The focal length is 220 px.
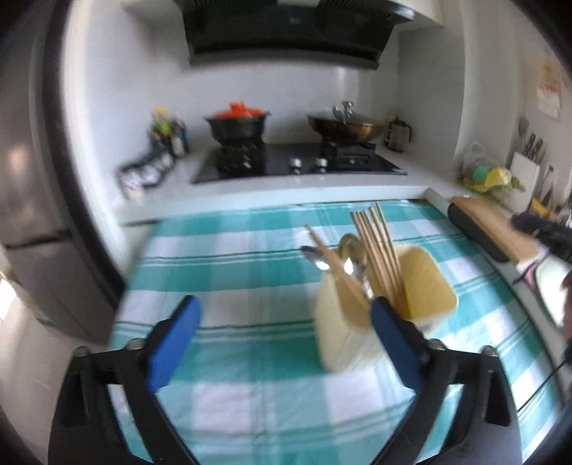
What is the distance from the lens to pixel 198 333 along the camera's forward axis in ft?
1.014

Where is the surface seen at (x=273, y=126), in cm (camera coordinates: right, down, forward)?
(-5.4, -54.8, 99.6)

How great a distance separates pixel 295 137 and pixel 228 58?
0.526 m

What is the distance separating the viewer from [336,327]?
0.220 metres

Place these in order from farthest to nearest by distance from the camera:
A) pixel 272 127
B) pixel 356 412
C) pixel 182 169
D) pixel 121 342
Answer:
pixel 272 127
pixel 182 169
pixel 121 342
pixel 356 412

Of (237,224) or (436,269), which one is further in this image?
(237,224)

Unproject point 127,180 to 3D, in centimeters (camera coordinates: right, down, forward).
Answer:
(-47.6, -17.1, 53.3)

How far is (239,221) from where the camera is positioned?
0.559 meters

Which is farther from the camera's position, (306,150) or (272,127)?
(272,127)

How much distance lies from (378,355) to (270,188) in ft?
1.597

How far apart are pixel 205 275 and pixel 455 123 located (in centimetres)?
105.3

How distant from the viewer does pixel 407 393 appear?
0.218m

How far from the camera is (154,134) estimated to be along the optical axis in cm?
75.9

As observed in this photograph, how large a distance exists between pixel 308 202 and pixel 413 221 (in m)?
0.316

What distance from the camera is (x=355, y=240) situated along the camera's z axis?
0.270 metres

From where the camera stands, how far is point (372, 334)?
18.8cm

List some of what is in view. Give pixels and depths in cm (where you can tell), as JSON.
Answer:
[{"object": "teal checked tablecloth", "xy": [243, 265], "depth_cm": 43.7}, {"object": "cream utensil holder", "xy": [358, 333], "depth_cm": 18.9}, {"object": "fridge", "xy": [29, 215]}]

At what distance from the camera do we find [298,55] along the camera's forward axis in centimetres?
73.1
